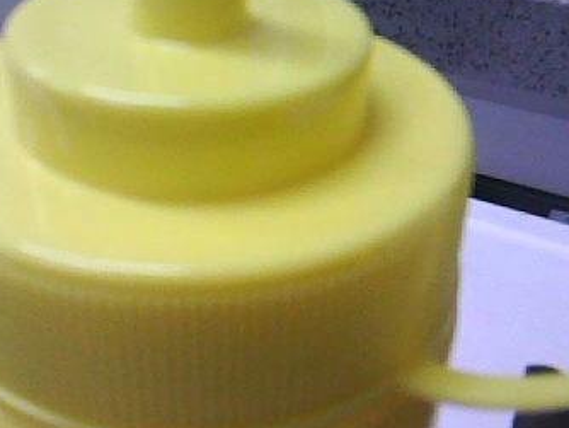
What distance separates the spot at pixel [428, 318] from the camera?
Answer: 0.104m
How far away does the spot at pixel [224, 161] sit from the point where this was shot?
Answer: 0.076m
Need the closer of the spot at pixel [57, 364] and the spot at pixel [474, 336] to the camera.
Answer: the spot at pixel [57, 364]
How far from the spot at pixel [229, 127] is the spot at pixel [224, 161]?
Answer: 0.003m
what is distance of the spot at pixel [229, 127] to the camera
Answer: 0.075m
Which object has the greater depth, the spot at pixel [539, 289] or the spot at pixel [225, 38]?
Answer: the spot at pixel [539, 289]
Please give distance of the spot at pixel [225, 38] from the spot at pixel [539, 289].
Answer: 0.273m
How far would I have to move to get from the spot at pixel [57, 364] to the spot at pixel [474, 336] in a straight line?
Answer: 0.250m
